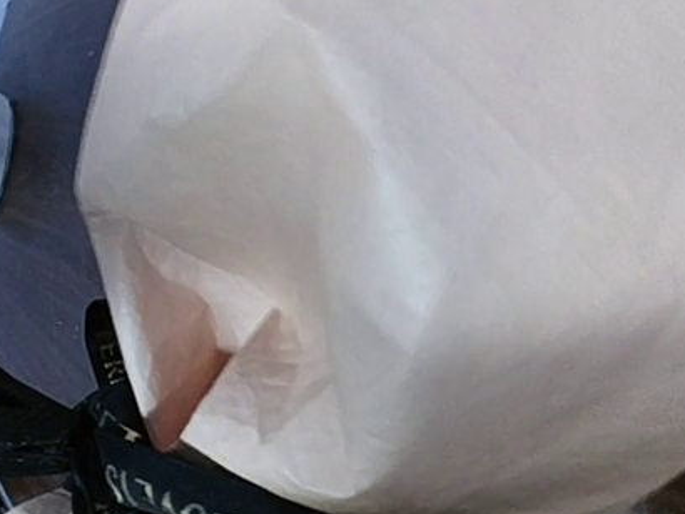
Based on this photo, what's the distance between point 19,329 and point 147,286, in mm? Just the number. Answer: 322
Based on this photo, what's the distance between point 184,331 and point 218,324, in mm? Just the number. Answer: 8
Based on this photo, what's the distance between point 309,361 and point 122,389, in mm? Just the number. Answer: 62
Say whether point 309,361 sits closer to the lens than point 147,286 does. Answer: yep
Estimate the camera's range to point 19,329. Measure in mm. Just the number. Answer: 371
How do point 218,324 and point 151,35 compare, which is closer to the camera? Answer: point 151,35
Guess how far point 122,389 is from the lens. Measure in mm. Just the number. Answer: 130
